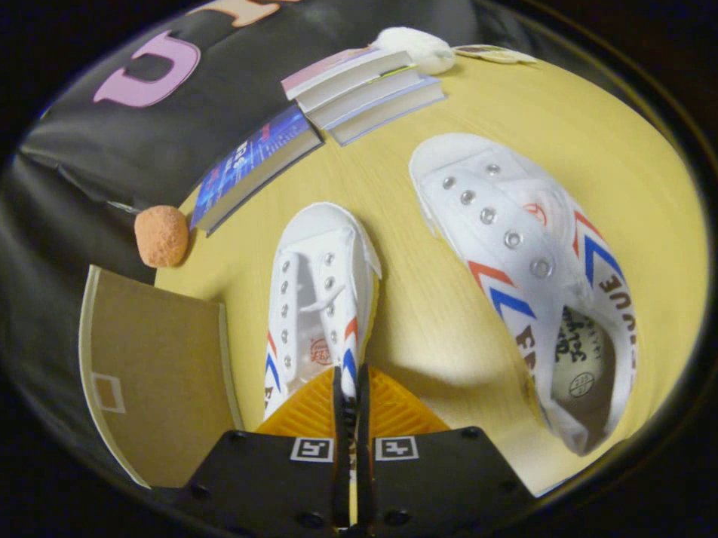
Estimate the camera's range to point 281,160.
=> Roughly 29.8 cm from the viewpoint.
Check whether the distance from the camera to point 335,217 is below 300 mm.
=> yes
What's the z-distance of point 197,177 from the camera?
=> 57.7 cm from the camera.
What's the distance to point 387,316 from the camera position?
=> 17.4 cm from the camera.
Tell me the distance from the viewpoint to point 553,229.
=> Roughly 9.1 cm.
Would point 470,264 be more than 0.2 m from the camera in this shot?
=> no
